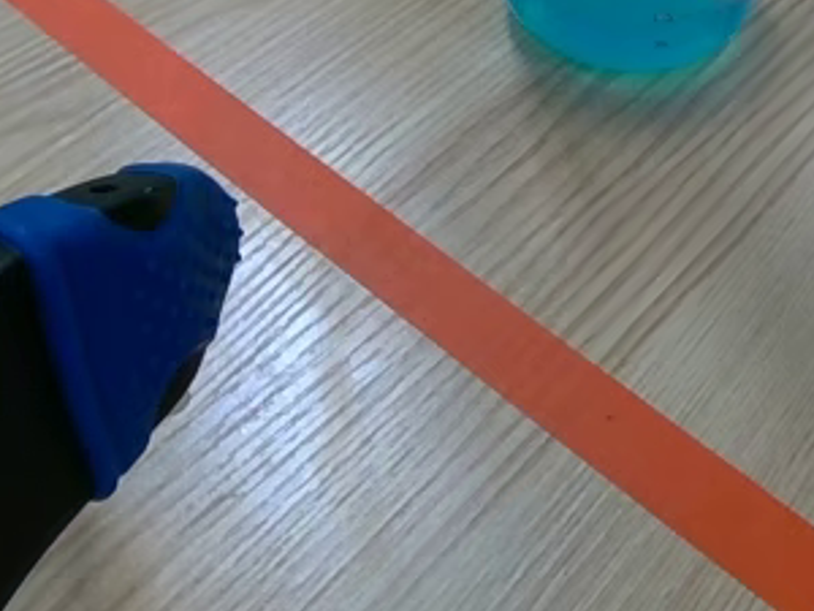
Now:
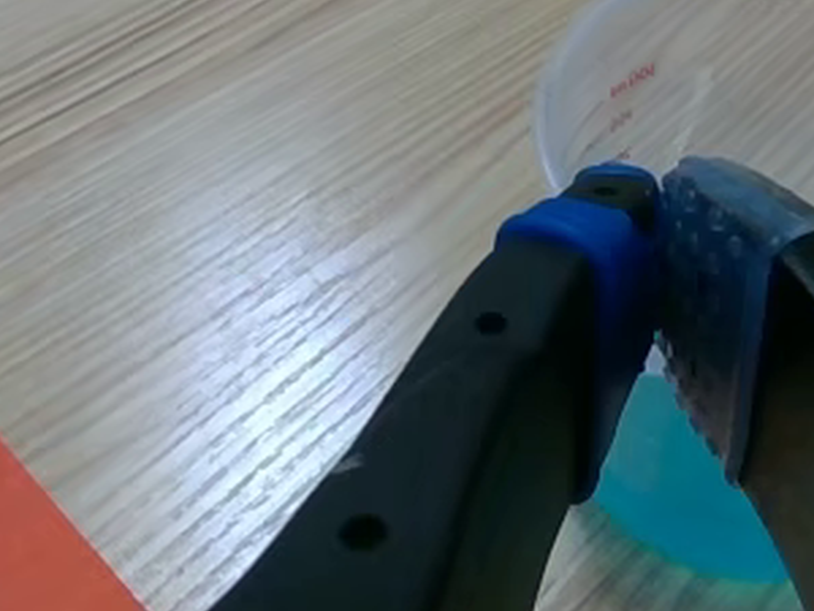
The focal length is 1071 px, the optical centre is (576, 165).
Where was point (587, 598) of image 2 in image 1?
[522, 91]
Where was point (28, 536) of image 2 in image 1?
[155, 61]
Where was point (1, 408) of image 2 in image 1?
out of view
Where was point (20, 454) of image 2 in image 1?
[142, 22]
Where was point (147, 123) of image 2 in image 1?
out of view
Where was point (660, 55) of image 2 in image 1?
out of view
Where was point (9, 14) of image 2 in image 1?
out of view
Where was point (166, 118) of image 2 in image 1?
out of view
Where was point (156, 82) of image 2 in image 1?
out of view
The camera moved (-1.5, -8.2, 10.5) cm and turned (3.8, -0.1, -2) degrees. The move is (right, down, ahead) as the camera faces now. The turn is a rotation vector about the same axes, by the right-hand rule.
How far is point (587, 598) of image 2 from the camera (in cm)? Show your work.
In image 1: (522, 91)
Lens distortion: small
With the camera's turn undone = (522, 91) rotated by (-3.8, 0.1, 2) degrees = (525, 160)
Disparity in y = 160 - 598 = -438 px
Pixels from centre = 160 - 165 = -5 px
Depth = (focal length × move down - pixels from centre × move ahead) / disparity = (1071 × (-8.2) - (-5) × 10.5) / (-438) = (-8782.2 - (-52.5)) / (-438) = -8729.7 / (-438) = 19.9 cm
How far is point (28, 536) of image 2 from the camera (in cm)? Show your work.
In image 1: (155, 61)
Lens distortion: small
With the camera's turn undone = (155, 61) rotated by (-3.8, 0.1, 2) degrees = (162, 118)
Disparity in y = 118 - 536 = -418 px
Pixels from centre = 118 - 165 = -47 px
Depth = (focal length × move down - pixels from centre × move ahead) / disparity = (1071 × (-8.2) - (-47) × 10.5) / (-418) = (-8782.2 - (-493.5)) / (-418) = -8288.7 / (-418) = 19.8 cm
